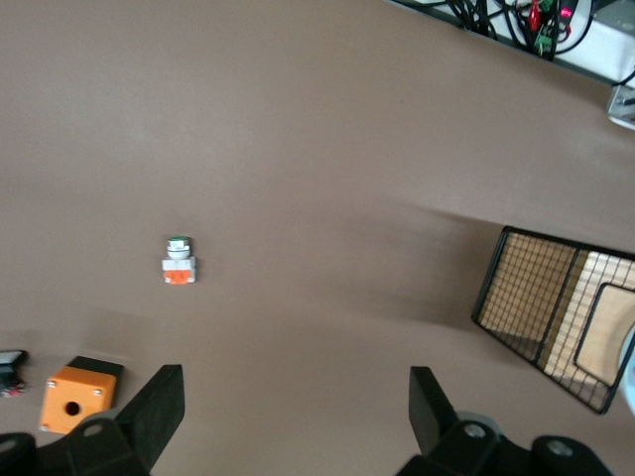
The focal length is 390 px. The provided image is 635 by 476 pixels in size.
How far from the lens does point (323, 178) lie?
1.794 feet

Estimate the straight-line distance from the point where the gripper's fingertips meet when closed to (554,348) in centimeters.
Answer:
39.6

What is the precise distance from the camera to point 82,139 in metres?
0.507

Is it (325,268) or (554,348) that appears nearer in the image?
(554,348)

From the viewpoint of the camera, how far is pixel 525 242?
0.539 meters

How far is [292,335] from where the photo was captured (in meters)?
0.582

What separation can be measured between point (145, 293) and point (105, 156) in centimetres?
19.6

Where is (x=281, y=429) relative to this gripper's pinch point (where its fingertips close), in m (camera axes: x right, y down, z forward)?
(-0.052, 0.235, 0.442)

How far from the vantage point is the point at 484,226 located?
0.581m

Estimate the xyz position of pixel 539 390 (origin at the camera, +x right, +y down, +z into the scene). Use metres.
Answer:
(0.366, 0.248, 0.639)

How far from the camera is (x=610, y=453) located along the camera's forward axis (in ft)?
2.212

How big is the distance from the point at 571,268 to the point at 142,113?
57.1 cm

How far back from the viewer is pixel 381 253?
57.3cm

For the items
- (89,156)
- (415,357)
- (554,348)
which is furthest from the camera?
(415,357)

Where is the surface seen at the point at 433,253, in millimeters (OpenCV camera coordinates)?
(170, 17, 581)

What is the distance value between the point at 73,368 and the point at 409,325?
0.492 meters

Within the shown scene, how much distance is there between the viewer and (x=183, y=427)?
59.1cm

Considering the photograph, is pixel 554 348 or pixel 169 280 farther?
pixel 169 280

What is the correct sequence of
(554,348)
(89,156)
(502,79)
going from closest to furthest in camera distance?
(554,348), (89,156), (502,79)

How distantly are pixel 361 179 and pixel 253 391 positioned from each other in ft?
1.182

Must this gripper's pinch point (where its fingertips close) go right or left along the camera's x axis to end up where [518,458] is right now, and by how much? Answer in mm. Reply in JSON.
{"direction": "right", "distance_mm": 62}

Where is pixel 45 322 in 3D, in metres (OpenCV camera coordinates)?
(-0.393, 0.115, 0.544)

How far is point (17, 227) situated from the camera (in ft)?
1.699

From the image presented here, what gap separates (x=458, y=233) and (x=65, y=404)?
601mm

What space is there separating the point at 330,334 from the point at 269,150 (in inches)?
11.32

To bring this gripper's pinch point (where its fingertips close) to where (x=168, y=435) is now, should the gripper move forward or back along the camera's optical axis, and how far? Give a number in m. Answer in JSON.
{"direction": "back", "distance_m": 0.027}

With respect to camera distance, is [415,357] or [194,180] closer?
[194,180]
